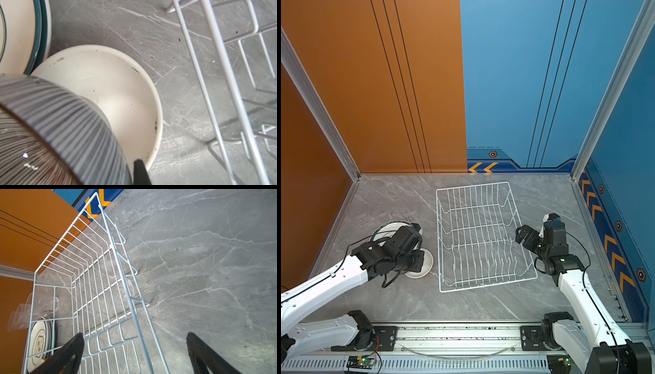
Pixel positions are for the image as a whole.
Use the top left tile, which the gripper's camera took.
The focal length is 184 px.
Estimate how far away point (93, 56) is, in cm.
15.3
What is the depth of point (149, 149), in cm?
15.3
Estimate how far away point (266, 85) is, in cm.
22.1
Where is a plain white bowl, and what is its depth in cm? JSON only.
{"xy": [112, 97], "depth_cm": 18.1}
